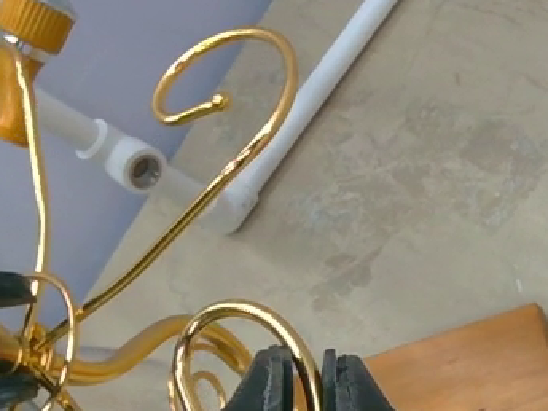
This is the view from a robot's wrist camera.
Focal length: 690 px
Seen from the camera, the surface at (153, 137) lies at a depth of 30.4 in.
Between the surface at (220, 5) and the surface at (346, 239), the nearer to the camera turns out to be the surface at (346, 239).
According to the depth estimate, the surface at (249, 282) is 24.4 in from the camera.
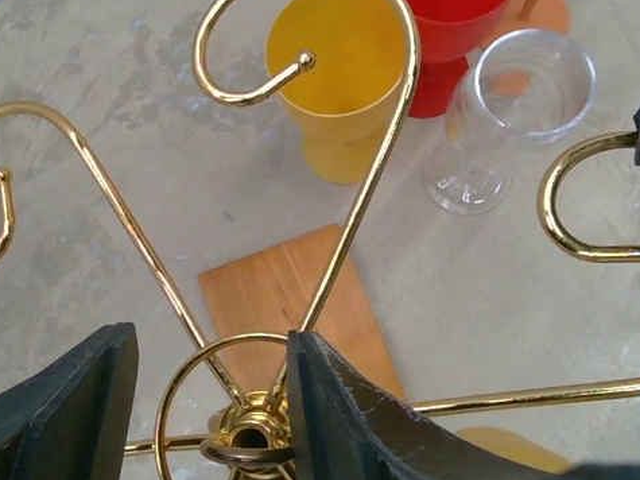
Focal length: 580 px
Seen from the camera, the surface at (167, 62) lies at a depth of 20.3 in.
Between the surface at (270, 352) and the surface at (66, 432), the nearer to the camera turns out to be the surface at (66, 432).
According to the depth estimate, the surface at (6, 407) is 3.2 in from the camera.
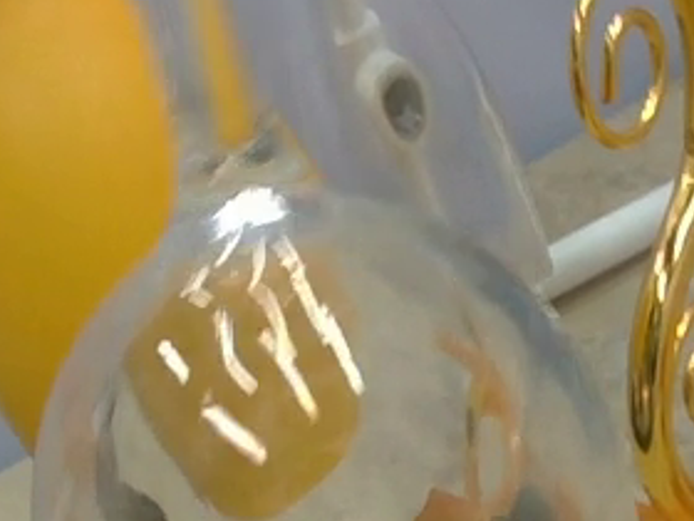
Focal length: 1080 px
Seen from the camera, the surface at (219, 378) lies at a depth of 4.4 in.
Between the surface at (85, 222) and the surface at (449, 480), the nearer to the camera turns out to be the surface at (449, 480).
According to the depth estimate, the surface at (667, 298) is 9.0 in from the camera.
